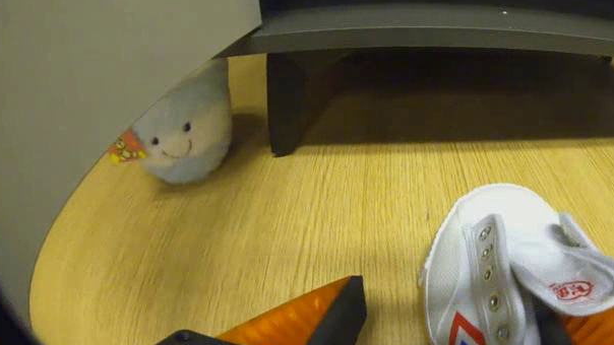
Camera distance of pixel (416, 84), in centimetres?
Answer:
Around 35.0 centimetres.
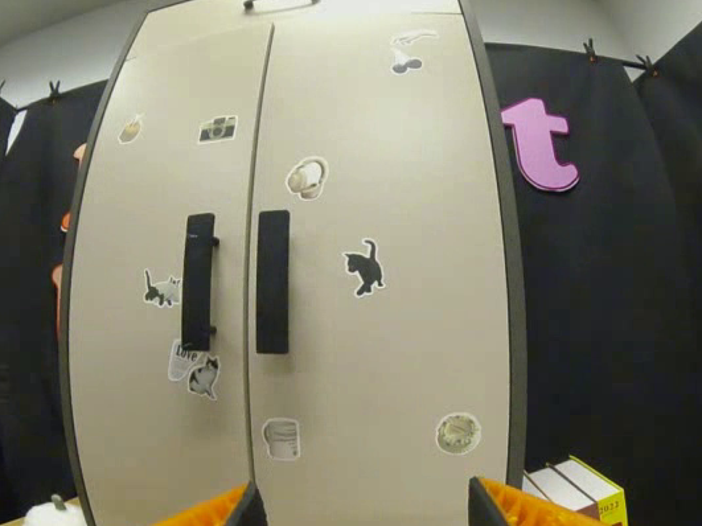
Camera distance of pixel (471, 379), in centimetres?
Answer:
Around 34.8 centimetres.
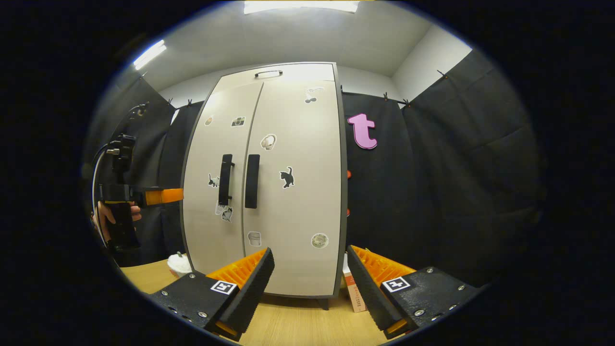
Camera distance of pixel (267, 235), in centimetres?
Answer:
Around 33.5 centimetres.
